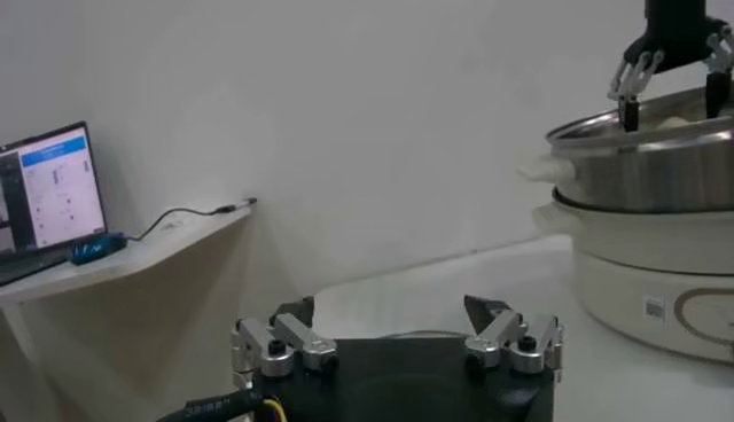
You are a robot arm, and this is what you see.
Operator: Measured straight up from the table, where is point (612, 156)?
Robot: 202 mm
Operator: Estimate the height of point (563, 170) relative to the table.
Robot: 188 mm
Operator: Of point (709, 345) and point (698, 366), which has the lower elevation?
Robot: point (698, 366)
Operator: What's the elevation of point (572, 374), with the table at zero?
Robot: 0 mm
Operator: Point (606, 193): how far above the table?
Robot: 166 mm
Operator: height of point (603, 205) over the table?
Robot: 154 mm
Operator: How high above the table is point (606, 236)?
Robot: 120 mm
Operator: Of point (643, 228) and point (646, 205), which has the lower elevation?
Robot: point (643, 228)
